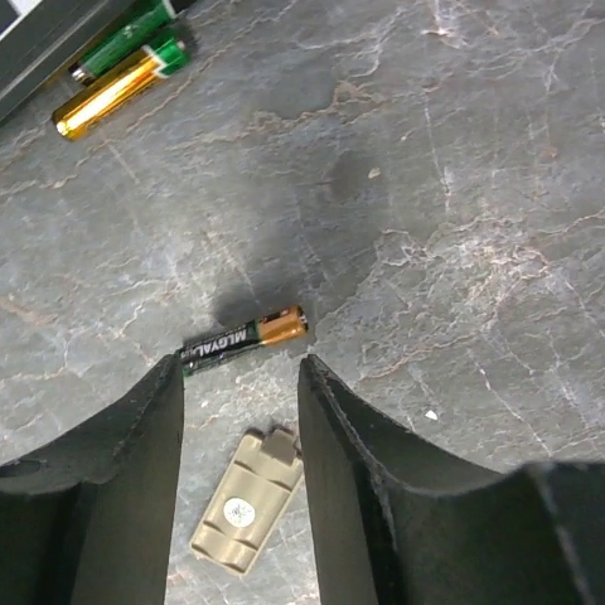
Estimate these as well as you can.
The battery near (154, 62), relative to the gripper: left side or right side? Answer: left
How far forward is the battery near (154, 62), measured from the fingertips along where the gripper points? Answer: roughly 2.3 in
